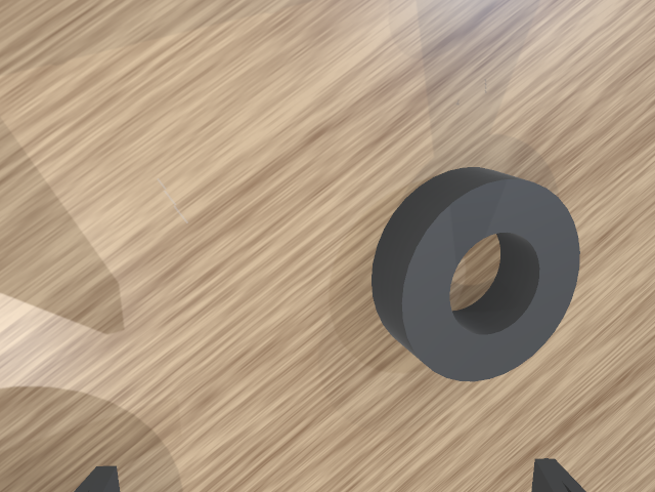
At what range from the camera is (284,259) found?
0.183 metres

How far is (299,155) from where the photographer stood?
0.577 feet

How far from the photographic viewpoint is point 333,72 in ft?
0.567

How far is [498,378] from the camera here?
0.229 m

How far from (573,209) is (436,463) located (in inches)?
3.96

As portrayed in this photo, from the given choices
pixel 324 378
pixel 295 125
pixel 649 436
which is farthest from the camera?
pixel 649 436

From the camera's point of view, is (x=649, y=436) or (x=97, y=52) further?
(x=649, y=436)

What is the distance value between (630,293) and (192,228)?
168mm

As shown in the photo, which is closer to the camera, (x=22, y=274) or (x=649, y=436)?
(x=22, y=274)

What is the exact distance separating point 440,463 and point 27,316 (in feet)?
0.483

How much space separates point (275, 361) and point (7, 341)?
0.072 meters

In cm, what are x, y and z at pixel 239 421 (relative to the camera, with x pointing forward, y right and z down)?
(19.3, -2.6, 5.2)

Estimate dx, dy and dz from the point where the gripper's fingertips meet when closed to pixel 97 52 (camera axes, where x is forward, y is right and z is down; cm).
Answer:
(1.7, -5.3, -9.3)

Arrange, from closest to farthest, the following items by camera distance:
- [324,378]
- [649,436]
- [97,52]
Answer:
[97,52] < [324,378] < [649,436]

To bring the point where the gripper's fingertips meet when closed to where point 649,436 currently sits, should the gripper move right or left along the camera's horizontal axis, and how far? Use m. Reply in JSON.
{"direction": "right", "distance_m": 0.136}

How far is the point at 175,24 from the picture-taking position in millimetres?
154

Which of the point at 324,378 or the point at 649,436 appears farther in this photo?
the point at 649,436

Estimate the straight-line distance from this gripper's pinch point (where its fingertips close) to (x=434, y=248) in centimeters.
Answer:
7.4

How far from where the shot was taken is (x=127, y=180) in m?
0.160

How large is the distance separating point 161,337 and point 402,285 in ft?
0.221

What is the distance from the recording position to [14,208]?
152 mm

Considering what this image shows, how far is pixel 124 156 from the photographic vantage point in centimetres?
15.8

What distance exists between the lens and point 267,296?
184mm

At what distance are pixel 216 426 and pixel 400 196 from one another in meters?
0.087

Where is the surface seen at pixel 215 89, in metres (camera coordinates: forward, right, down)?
(0.162, -0.028, -0.039)

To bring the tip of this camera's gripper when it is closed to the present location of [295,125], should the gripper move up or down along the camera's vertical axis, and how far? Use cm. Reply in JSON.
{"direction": "up", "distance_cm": 8.1}

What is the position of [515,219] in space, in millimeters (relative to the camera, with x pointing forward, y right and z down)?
(187, 54, -8)
